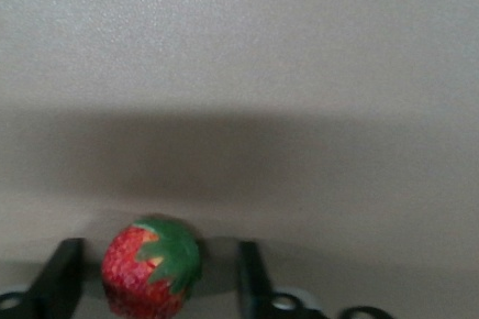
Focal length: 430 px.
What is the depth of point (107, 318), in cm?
15.6
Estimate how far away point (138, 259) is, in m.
0.13
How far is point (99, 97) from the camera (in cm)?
14.8
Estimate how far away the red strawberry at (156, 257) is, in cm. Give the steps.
True size ≈ 3.4 cm
Endpoints: (122, 316), (177, 222)
Size in the image = sqrt((177 - 122)^2 + (316 - 222)^2) = 109 px
Depth = focal length * true size / size in the image = 430 * 3.4 / 109 = 13.4 cm
